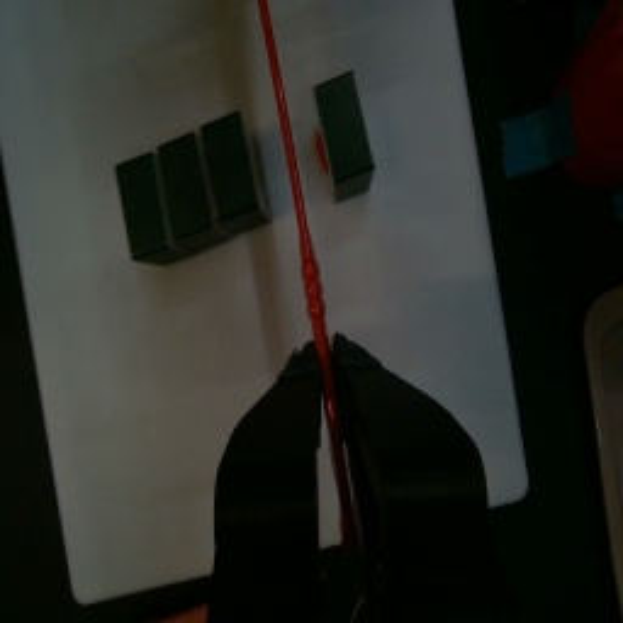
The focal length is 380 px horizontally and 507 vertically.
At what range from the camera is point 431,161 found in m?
0.198

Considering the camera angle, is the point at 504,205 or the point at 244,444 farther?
the point at 504,205

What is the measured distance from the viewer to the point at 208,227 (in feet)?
0.544

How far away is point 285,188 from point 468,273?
0.101 metres

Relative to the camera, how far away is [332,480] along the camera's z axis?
20.3 cm

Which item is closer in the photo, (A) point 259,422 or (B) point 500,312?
(A) point 259,422

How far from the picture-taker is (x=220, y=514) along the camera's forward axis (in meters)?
0.070

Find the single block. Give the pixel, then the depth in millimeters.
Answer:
[344, 135], 170 millimeters

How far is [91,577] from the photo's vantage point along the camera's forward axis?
0.686ft

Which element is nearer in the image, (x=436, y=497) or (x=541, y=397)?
(x=436, y=497)

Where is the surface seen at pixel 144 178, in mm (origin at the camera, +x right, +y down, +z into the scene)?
(-74, -44, 165)

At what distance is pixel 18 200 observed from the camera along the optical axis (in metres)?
0.209

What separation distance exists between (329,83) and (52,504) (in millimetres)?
223

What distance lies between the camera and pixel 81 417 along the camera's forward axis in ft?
0.684

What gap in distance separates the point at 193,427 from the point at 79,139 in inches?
5.25

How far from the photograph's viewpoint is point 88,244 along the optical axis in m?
0.207

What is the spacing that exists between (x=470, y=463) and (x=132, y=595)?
211mm

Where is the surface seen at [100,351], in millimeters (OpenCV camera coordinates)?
(-117, 16, 208)
